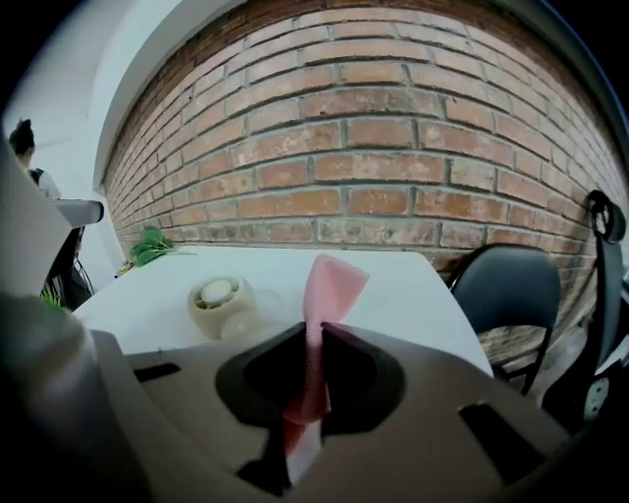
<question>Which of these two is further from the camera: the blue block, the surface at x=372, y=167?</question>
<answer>Not in frame.</answer>
<question>Depth of the pink cloth from the viewer? Roughly is fine.</question>
<answer>11 centimetres.</answer>
<question>please estimate depth for the surface at x=436, y=156
Roughly is fine.</question>
<answer>18 centimetres.</answer>
